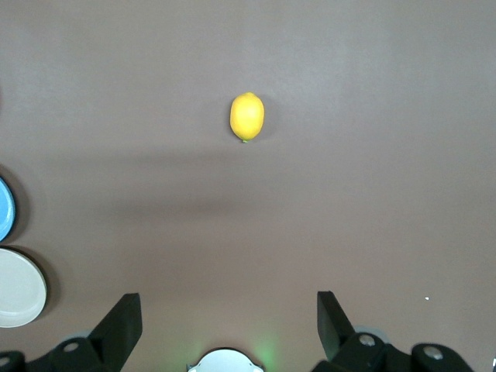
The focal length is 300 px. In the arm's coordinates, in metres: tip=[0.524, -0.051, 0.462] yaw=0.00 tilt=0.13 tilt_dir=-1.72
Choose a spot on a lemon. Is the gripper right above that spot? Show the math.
Lemon: pixel (246, 108)
Going straight down, the gripper lands at: (246, 162)
Gap right in the image ≈ 0.003 m
Gap up in the image ≈ 0.105 m
Image right, in the arm's axes = (cos(yaw), sin(yaw)) = (cos(0.00), sin(0.00)) = (1.000, 0.000)
Image up, in the arm's axes = (-sin(yaw), cos(yaw)) = (0.000, 1.000)
Move = gap right × image right + gap up × image up = 0.003 × (1.000, 0.000) + 0.105 × (0.000, 1.000) = (0.003, 0.105) m
Target = tip + move = (0.524, -0.051) + (0.003, 0.105) = (0.527, 0.054) m
Length of the move = √(0.003² + 0.105²) = 0.105 m
Lined up (within 0.02 m)? 0.105 ≥ 0.02, so no
